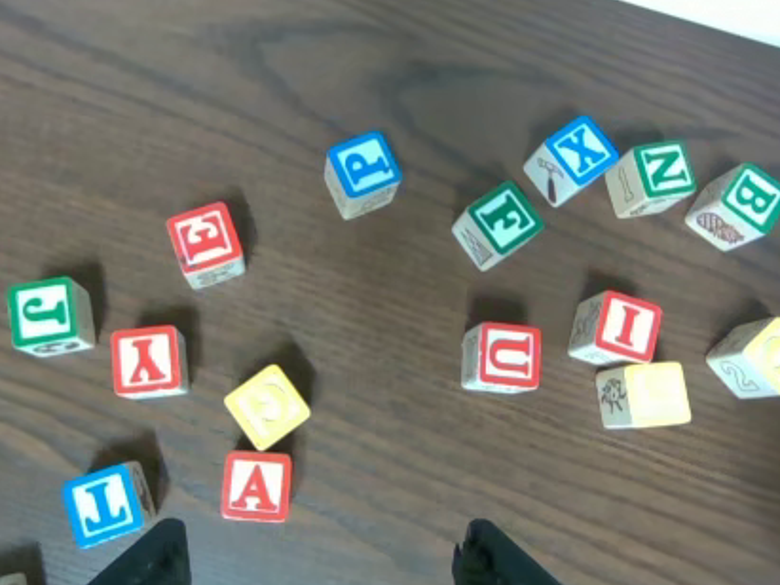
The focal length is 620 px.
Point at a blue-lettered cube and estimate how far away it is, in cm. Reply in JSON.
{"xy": [574, 156], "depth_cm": 31.6}
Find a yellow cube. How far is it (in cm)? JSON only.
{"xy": [266, 405], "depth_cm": 28.6}
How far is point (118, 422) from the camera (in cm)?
31.1
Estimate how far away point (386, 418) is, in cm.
31.9
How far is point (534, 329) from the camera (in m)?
0.299
